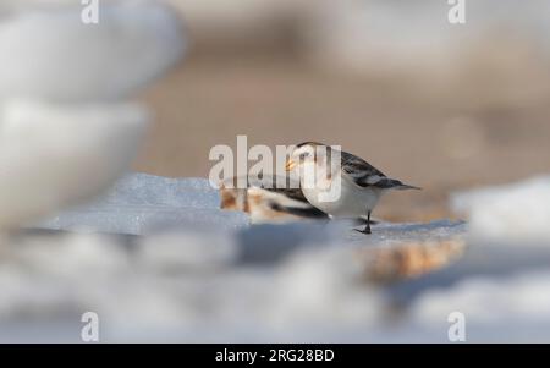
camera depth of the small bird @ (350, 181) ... 1.8 meters.
